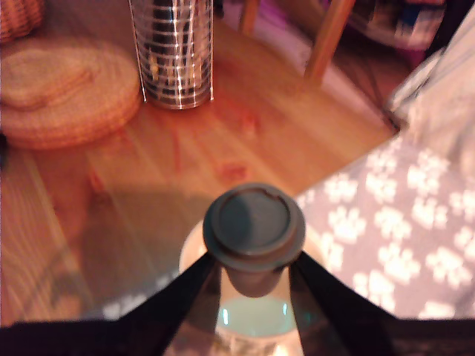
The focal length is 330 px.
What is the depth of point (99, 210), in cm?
30.1
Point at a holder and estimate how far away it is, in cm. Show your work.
Pixel: (172, 52)
Edge pixels: (136, 54), (212, 54)
Size in pixels = 212 - 136 = 76 px
Actual size ≈ 8.7 cm
Depth = focal length · actual size / size in pixels = 330 · 8.7 / 76 = 37.8 cm
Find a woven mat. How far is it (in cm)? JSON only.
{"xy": [67, 92], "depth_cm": 36.4}
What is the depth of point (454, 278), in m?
0.270
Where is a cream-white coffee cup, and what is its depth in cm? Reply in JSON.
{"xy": [191, 251], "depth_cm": 19.0}
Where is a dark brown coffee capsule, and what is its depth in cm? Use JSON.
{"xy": [254, 221], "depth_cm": 11.2}
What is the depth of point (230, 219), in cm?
11.2
